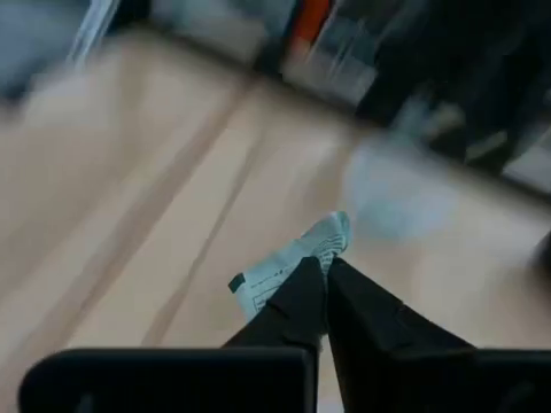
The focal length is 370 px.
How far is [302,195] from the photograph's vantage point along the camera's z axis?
1.184 feet

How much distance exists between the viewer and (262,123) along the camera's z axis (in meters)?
0.426

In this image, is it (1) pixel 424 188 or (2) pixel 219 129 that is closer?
(2) pixel 219 129

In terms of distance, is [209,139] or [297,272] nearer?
[297,272]

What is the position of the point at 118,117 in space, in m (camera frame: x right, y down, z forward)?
(-0.149, -0.085, 0.357)

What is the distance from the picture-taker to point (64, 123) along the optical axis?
33.0 centimetres

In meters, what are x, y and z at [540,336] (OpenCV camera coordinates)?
(0.242, 0.119, 0.330)

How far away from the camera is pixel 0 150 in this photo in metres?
0.288

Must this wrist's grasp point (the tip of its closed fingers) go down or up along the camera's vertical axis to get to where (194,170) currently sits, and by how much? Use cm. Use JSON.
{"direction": "up", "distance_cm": 5.2}

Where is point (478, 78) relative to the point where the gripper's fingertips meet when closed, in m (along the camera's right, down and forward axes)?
(0.108, -0.095, 0.109)

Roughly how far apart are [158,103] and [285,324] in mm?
371

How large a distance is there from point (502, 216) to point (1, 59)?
573 mm

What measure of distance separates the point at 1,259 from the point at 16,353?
6.4 centimetres

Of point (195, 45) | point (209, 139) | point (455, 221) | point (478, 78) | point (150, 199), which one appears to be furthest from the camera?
point (195, 45)

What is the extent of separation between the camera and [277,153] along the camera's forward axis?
0.395 m

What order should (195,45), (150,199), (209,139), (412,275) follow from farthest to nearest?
(195,45) > (209,139) > (412,275) > (150,199)

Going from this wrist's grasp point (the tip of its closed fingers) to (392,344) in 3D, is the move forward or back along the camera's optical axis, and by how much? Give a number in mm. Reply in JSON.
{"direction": "back", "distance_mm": 50}

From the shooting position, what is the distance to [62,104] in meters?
0.346

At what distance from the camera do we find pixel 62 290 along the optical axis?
23.1 centimetres

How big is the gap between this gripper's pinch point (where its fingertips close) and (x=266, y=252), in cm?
19.3

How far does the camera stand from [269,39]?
53.3 cm

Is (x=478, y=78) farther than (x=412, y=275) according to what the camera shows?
No

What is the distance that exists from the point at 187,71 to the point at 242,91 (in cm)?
7.0

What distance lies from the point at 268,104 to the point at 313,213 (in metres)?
0.178

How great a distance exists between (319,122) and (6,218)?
1.118 feet

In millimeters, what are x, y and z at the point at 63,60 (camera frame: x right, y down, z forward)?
(-222, -153, 393)

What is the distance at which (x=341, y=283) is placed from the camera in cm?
8.6
